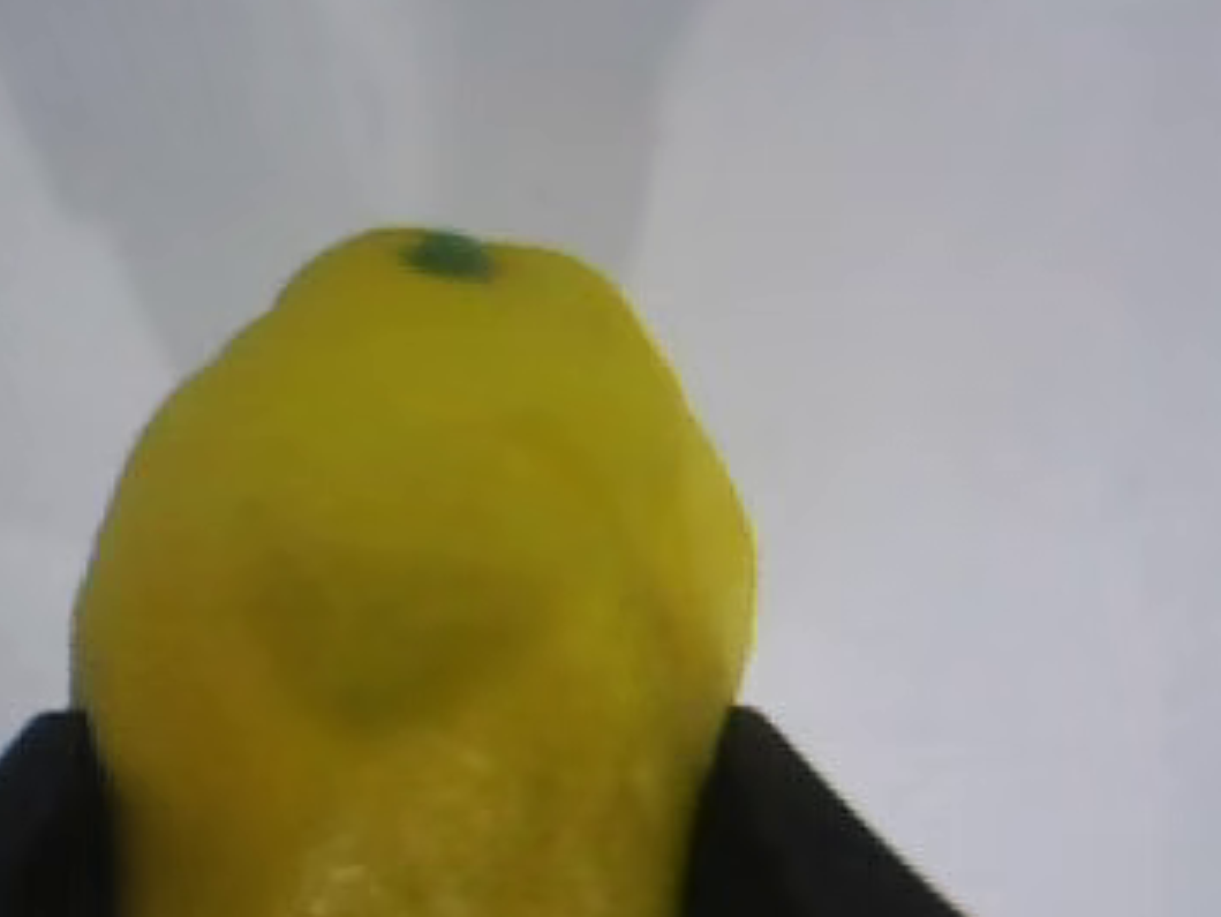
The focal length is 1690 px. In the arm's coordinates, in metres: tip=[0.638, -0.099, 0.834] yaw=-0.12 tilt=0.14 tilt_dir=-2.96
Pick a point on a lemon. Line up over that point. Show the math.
Lemon: at (406, 690)
Going straight down, the gripper lands at: (389, 826)
Gap right in the picture ≈ 0.002 m
Gap up in the picture ≈ 0.019 m
Picture right, in the arm's axes = (cos(yaw), sin(yaw)) = (cos(-0.12), sin(-0.12)) = (0.993, -0.120)
Picture up, in the arm's axes = (-sin(yaw), cos(yaw)) = (0.120, 0.993)
Move = gap right * picture right + gap up * picture up = 0.002 * (0.993, -0.120) + 0.019 * (0.120, 0.993) = (0.004, 0.019) m
Target = tip + move = (0.638, -0.099) + (0.004, 0.019) = (0.642, -0.080) m
Length of the move = sqrt(0.004^2 + 0.019^2) = 0.019 m
Lined up before the move (within 0.02 m)? 0.019 < 0.02, so yes
